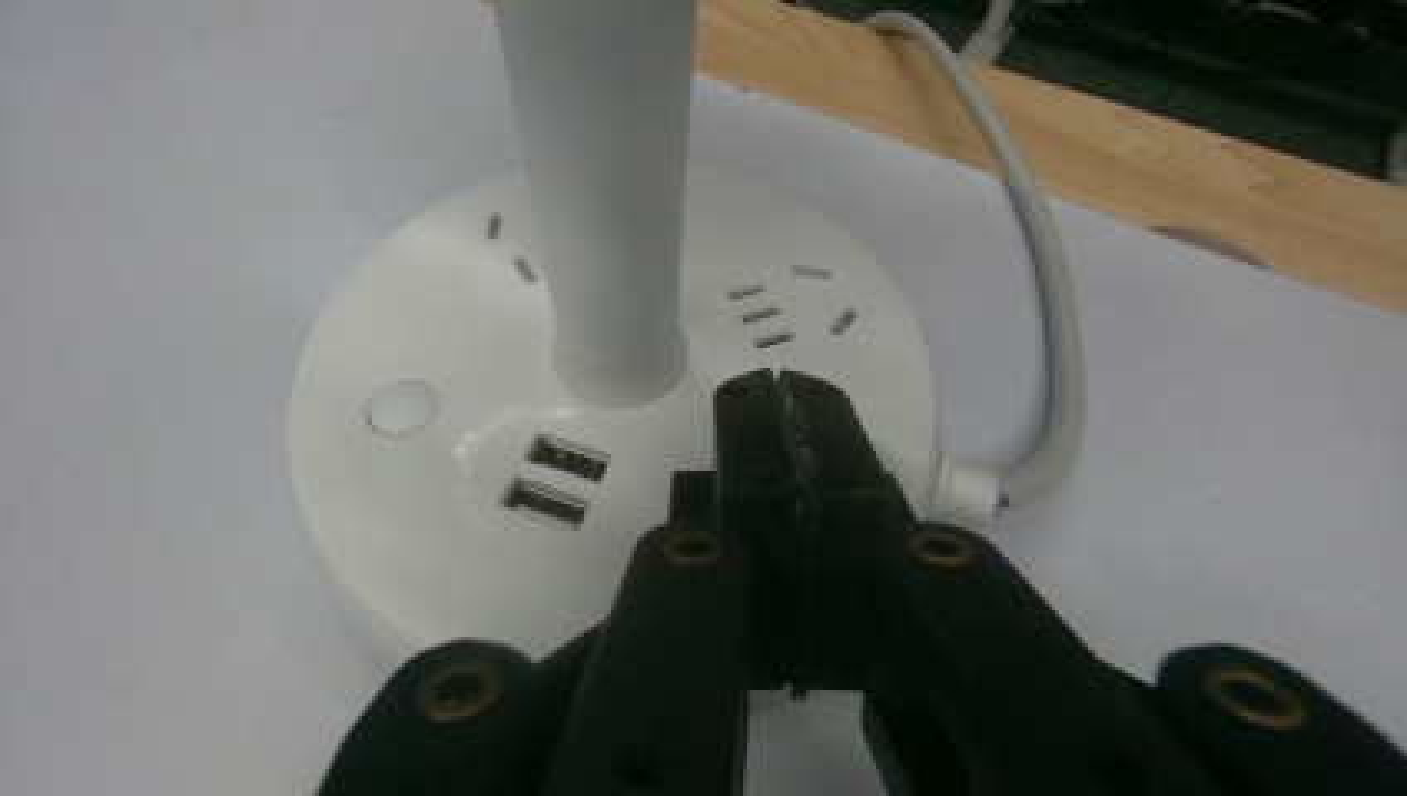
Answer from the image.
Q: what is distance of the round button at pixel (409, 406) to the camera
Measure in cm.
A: 12.3 cm
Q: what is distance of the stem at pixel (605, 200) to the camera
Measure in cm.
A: 9.2 cm
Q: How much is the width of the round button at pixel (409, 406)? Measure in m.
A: 0.012 m
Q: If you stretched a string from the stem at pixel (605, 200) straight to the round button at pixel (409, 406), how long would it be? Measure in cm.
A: 5.5 cm
